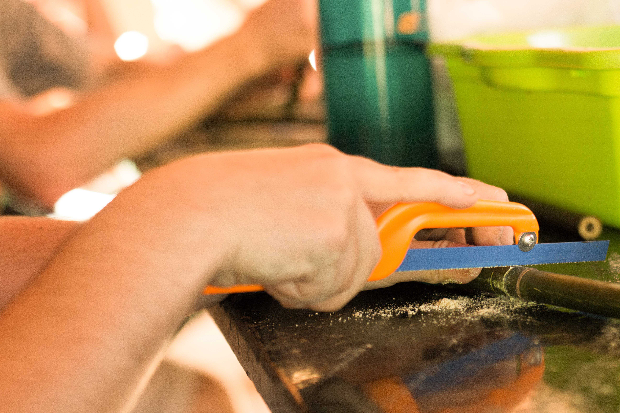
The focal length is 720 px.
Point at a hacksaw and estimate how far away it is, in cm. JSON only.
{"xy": [470, 256], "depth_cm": 36.5}
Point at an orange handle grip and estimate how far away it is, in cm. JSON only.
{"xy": [427, 217], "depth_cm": 34.8}
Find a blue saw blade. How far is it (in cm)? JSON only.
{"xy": [502, 256], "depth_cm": 37.3}
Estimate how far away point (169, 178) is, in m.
0.309
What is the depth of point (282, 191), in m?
0.307
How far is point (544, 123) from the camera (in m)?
0.471
